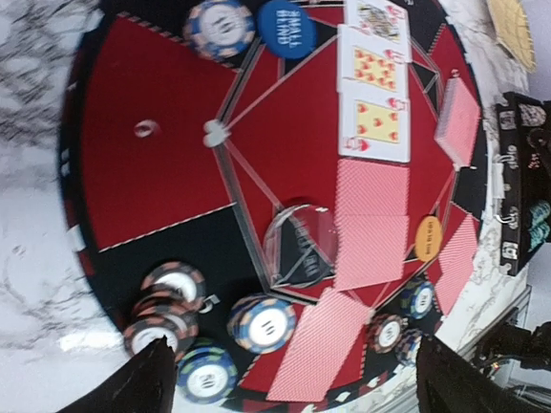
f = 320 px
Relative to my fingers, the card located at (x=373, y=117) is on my right.
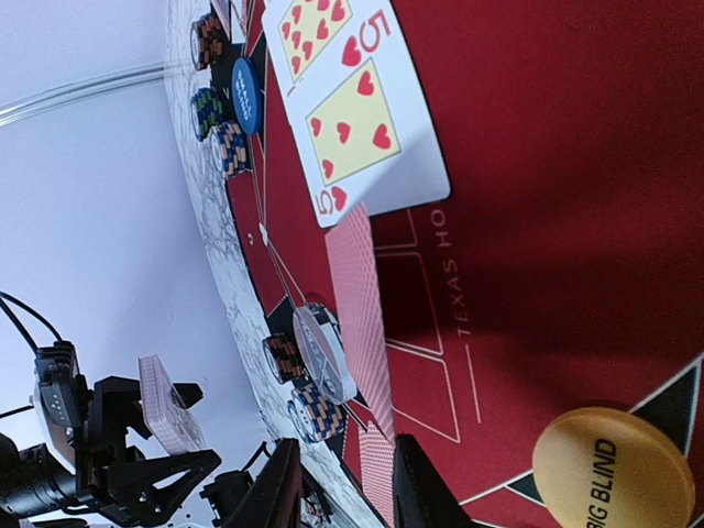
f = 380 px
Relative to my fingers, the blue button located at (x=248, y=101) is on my left.
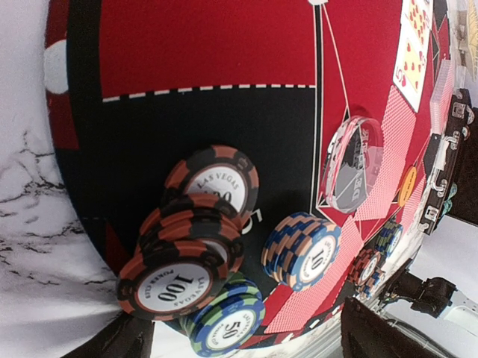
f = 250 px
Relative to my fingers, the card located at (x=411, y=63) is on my right.
